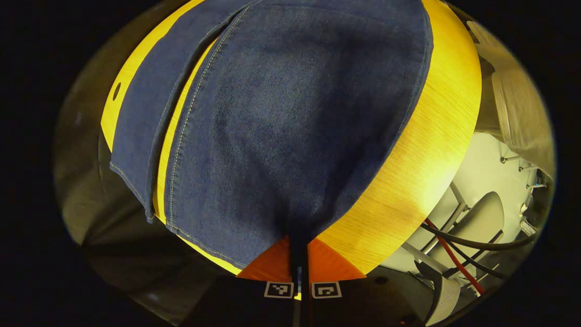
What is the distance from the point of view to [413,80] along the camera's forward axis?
0.283ft

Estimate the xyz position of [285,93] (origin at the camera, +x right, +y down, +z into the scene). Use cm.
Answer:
(-0.5, -5.8, 11.3)

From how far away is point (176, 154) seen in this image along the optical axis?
0.149 meters

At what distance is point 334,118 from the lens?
11.0 centimetres

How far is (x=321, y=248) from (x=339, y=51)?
0.538ft

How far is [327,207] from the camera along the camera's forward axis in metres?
0.121

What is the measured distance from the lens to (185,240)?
167mm

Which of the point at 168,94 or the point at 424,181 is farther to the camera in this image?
the point at 168,94

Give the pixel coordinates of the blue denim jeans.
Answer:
(291, 123)

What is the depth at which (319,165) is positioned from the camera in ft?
0.392

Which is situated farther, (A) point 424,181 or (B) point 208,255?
(B) point 208,255

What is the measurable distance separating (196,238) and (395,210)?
21.0cm

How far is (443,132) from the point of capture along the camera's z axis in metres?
0.091

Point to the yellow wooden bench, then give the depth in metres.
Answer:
(430,149), 0.097 metres

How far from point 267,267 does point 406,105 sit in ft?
0.498

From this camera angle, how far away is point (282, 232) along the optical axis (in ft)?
0.431

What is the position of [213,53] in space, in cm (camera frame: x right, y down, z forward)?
(-7.9, -12.4, 12.1)

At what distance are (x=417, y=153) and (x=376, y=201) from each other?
0.175ft
